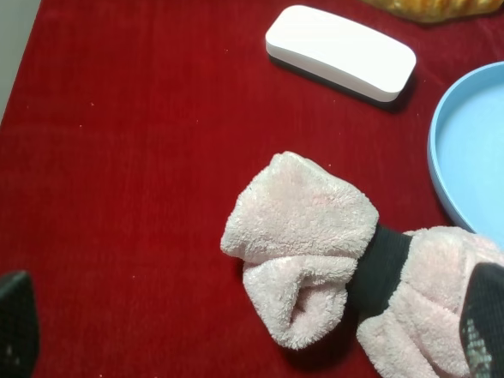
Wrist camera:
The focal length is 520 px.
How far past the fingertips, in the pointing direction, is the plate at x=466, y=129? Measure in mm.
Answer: 352 millimeters.
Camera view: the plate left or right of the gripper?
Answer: Right.
